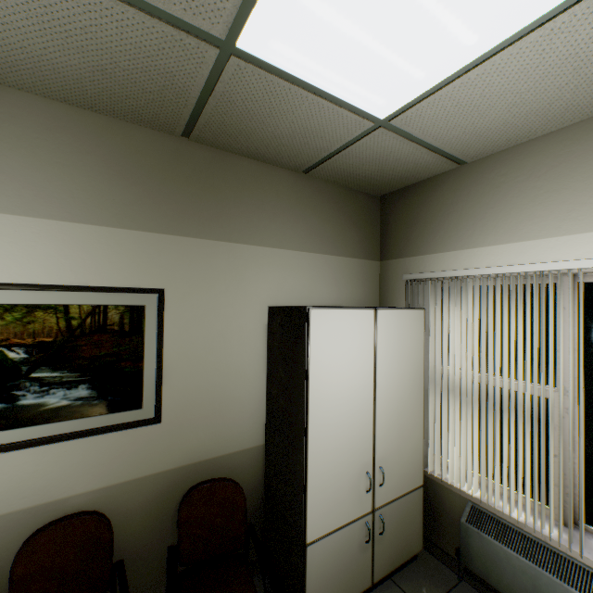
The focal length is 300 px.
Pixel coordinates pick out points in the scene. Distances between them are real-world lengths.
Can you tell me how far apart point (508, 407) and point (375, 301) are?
4.60 feet

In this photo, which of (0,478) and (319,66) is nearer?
(319,66)

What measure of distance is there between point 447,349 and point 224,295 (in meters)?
1.86

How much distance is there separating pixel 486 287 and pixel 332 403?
5.24 feet

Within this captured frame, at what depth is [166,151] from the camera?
2025mm

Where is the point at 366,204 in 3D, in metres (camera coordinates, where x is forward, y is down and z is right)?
(3.05, -0.95, 0.72)

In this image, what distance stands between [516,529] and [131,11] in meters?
3.58

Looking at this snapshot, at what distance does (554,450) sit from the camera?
1.98 m

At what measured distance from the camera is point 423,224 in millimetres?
2719

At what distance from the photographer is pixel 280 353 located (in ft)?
7.11

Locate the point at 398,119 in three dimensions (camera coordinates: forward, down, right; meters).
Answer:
(1.82, -1.09, 0.63)

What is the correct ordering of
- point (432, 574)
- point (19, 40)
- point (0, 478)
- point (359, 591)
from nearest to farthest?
point (19, 40) → point (0, 478) → point (359, 591) → point (432, 574)

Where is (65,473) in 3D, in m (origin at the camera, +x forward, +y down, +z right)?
(1.72, 1.03, -1.34)

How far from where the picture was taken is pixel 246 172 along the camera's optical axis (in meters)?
2.34

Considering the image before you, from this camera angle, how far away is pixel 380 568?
221 centimetres

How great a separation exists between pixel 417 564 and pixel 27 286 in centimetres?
346

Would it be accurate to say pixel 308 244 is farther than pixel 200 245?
Yes

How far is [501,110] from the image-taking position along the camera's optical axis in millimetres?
1726

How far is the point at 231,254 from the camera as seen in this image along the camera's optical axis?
227 cm

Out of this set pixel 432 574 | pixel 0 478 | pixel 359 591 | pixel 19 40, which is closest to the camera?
pixel 19 40

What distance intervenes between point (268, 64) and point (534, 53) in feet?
3.96

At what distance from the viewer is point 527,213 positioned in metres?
2.05

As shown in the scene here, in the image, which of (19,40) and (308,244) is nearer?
(19,40)
